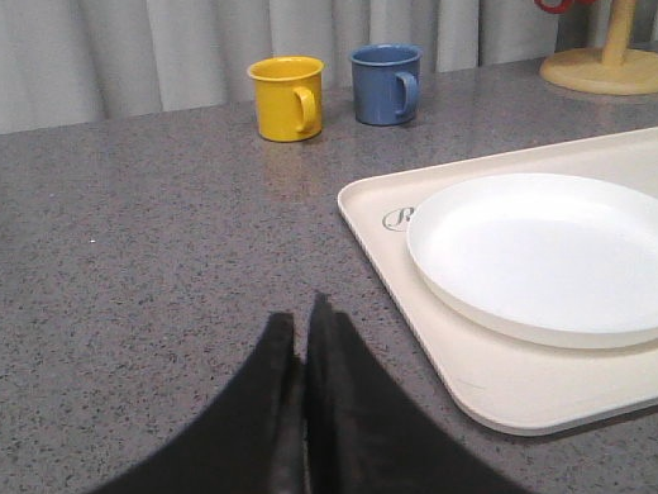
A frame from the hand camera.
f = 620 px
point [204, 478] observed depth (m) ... 0.066
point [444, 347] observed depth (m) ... 0.350
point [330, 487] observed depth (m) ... 0.082
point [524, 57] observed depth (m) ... 0.823
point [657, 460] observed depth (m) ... 0.285
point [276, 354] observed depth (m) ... 0.104
